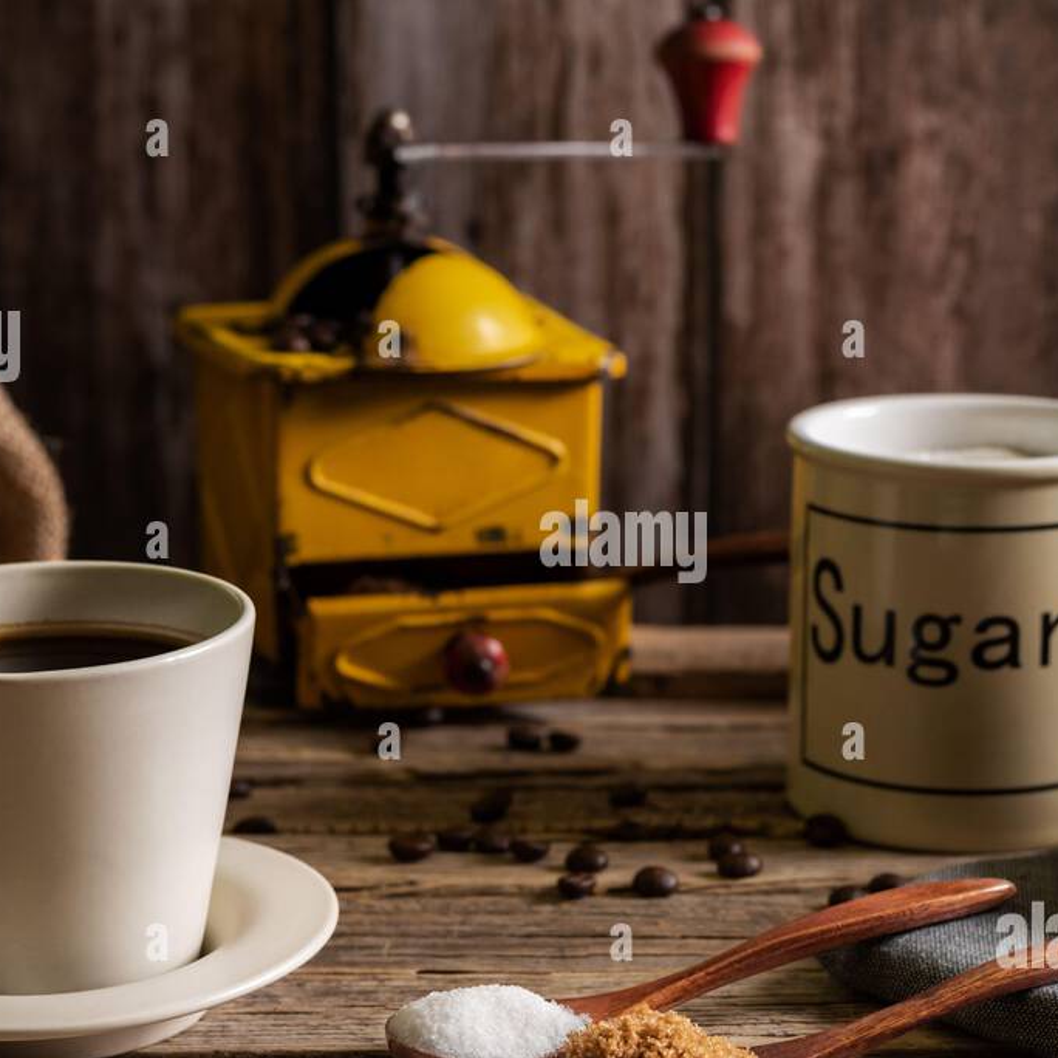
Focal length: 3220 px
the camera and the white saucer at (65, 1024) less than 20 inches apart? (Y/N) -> N.
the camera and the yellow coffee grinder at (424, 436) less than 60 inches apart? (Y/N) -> Y.
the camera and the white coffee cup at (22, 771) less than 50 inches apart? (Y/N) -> Y.
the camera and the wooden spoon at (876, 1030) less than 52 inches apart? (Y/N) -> Y.
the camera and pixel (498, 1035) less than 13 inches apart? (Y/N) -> N.
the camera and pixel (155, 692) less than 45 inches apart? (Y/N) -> Y.
